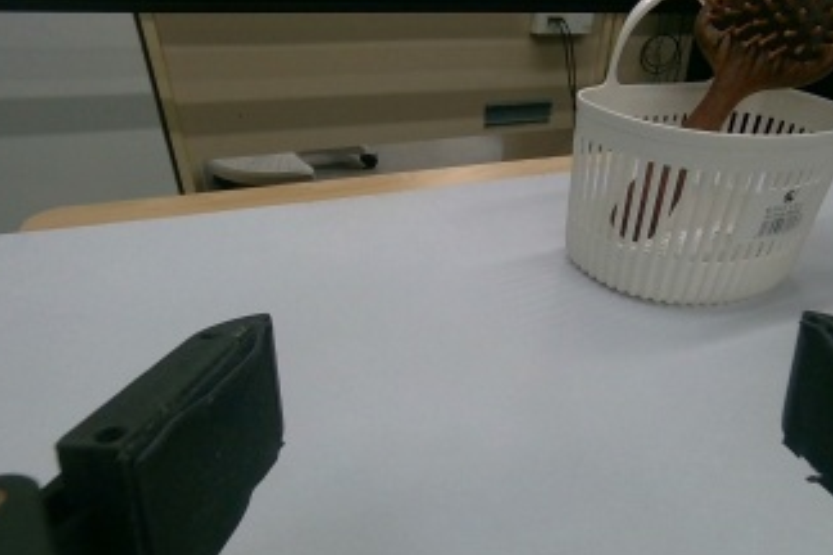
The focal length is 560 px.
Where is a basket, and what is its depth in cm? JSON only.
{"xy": [710, 201], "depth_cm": 27.8}
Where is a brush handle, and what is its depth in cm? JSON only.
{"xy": [656, 188], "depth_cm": 28.4}
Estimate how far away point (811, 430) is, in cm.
8.7
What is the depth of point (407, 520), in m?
0.194
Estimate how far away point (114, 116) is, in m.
1.176
